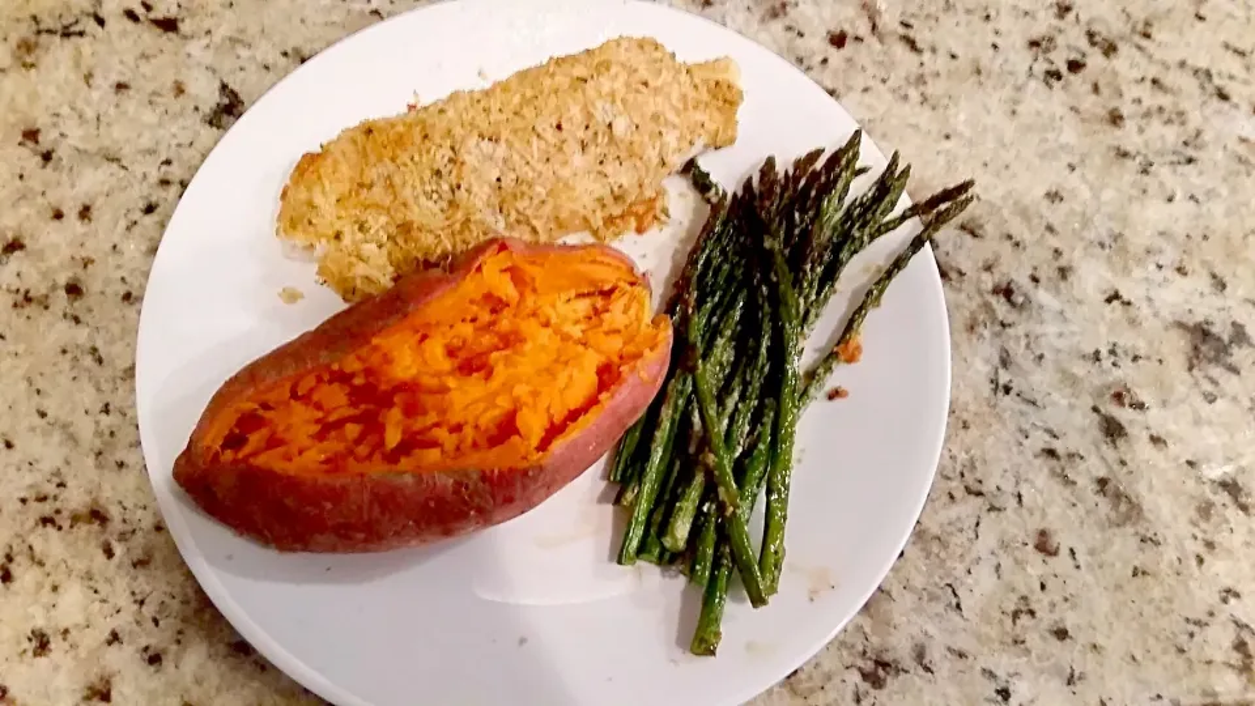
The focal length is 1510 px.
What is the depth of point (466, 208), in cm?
52.0
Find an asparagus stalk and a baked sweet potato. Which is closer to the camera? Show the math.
Asparagus stalk: pixel (782, 428), depth ≈ 51.4 cm
Baked sweet potato: pixel (433, 404), depth ≈ 46.1 cm
Comparison: 46.1 < 51.4
Closer to the camera: baked sweet potato
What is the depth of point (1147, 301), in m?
0.575
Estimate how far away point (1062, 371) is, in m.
0.564
